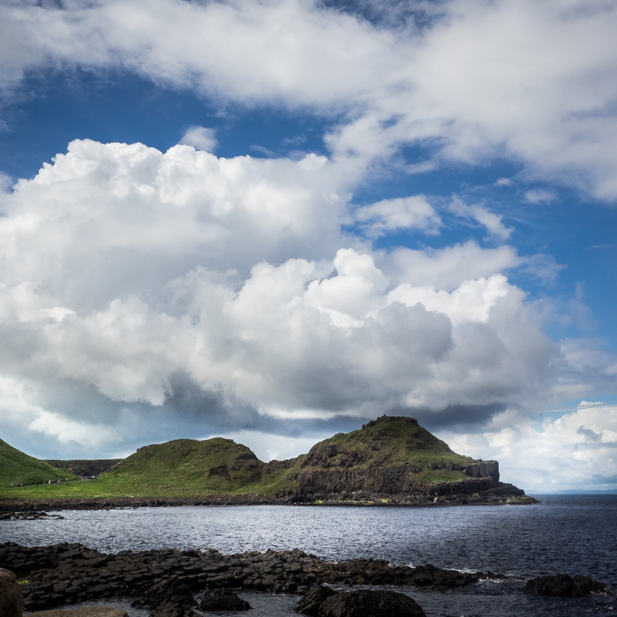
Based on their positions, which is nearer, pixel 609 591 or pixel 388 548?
pixel 609 591

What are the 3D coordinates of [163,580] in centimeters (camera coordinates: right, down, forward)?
(-1354, 2530, 4669)

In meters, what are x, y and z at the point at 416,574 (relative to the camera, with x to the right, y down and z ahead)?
(11.21, 27.69, 52.19)

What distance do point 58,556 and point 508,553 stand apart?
199ft

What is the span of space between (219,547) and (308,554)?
1948 cm

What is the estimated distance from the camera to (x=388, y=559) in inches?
2606

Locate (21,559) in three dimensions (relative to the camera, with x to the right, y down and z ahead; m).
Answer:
(-33.42, 29.23, 58.34)

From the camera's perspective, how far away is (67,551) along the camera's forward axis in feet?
203

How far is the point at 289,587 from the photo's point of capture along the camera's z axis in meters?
47.5

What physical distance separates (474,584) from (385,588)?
9.67 meters

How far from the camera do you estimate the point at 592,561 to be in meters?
67.6

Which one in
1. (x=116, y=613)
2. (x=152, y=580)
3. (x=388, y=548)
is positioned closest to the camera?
(x=116, y=613)

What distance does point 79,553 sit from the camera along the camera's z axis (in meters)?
59.5

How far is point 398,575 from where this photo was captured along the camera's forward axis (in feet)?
169

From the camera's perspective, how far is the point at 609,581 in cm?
5297

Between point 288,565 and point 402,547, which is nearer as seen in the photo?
point 288,565

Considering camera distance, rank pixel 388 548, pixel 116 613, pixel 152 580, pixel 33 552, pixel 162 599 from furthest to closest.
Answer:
pixel 388 548
pixel 33 552
pixel 152 580
pixel 162 599
pixel 116 613

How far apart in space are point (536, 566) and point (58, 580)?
179ft

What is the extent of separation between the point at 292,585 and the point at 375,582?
8.56m

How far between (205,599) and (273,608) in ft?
18.7

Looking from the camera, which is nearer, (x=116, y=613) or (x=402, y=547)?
(x=116, y=613)

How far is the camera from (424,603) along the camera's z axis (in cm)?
4250

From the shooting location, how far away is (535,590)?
155 feet
